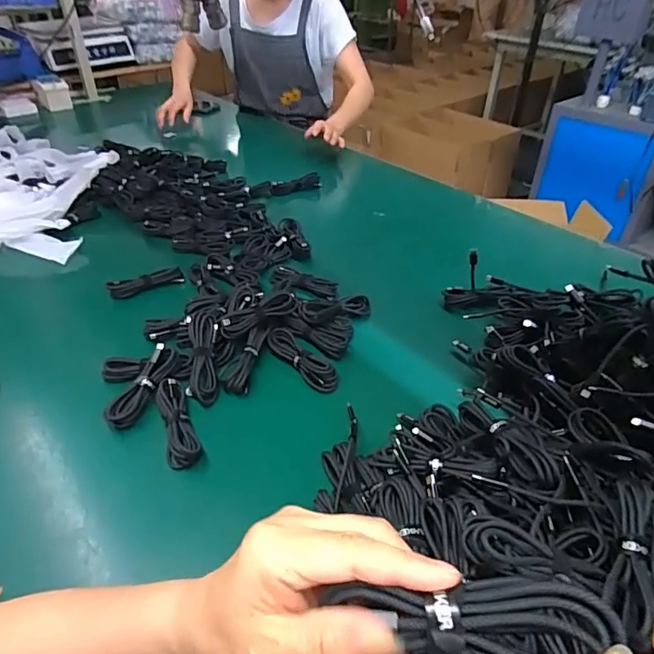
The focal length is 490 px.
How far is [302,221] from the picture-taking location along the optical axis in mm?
1036

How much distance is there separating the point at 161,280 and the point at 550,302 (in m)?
0.57

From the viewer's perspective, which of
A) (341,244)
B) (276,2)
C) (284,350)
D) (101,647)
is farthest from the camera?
(276,2)

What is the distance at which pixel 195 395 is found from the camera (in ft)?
1.86

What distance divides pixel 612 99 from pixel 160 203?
2.03 metres

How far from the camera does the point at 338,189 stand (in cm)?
113.2

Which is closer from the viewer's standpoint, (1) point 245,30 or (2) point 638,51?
(1) point 245,30

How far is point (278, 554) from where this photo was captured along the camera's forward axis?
20.1 cm

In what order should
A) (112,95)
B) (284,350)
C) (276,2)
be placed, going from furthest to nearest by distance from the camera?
(112,95) > (276,2) > (284,350)

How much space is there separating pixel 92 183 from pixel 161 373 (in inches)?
23.36

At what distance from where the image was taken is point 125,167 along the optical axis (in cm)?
108.8

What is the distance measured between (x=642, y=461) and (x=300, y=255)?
0.58m

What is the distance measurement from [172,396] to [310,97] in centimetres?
117.0

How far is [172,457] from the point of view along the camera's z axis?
1.605ft

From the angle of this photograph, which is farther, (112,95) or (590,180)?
(590,180)

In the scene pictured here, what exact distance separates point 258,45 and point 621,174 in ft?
5.22

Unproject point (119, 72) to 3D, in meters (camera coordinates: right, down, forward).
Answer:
(-0.748, -0.918, 1.757)

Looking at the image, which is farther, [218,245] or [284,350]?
[218,245]

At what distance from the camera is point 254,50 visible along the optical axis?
1.37 meters

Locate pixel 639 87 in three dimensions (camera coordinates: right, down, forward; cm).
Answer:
(128.2, -98.1, 199.8)

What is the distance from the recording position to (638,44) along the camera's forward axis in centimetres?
208.4

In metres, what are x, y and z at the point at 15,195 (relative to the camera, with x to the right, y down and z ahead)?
(-0.616, -0.261, 0.965)

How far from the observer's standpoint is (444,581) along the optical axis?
0.19m
